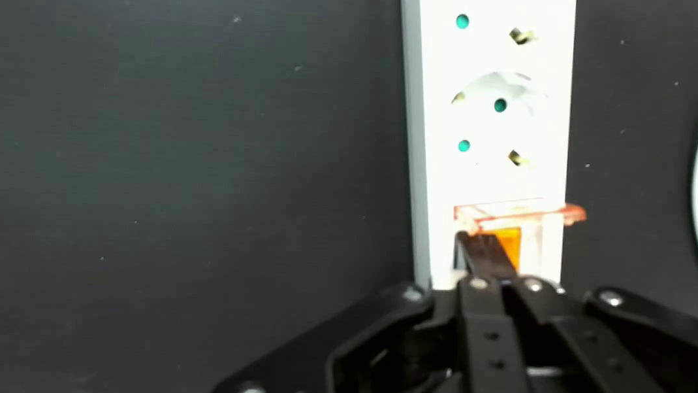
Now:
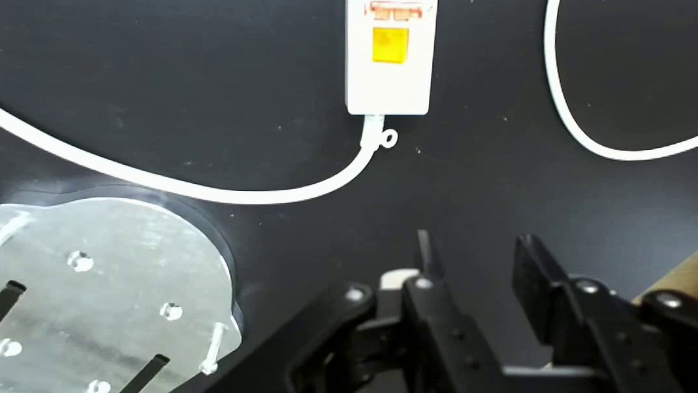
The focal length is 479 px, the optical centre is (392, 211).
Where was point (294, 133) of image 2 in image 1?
hidden
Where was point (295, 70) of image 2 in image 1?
[338, 285]
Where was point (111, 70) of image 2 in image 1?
[63, 321]
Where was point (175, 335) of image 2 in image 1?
out of view
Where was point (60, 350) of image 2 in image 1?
out of view
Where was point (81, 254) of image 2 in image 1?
out of view
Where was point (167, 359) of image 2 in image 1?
out of view
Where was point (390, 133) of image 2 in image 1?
hidden
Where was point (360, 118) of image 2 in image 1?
hidden
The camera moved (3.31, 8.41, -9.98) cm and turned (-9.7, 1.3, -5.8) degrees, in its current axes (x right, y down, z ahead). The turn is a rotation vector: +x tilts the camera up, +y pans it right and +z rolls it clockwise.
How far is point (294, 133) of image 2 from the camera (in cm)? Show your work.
In image 1: hidden, so can't triangulate
Depth by eye: about 32.7 cm
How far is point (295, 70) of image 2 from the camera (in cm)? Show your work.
In image 1: (338, 285)
Lens distortion: small
With the camera's turn undone = (338, 285) rotated by (9.7, -1.3, 5.8) degrees = (325, 197)
Parallax in y = 197 - 70 = 127 px
Pixels from centre = 197 - 211 = -14 px
Depth = (focal length * move down - pixels from centre * move ahead) / parallax = (479 * 8.41 - (-14) * (-9.98)) / 127 = (4028.39 - 139.72) / 127 = 3888.67 / 127 = 30.6 cm
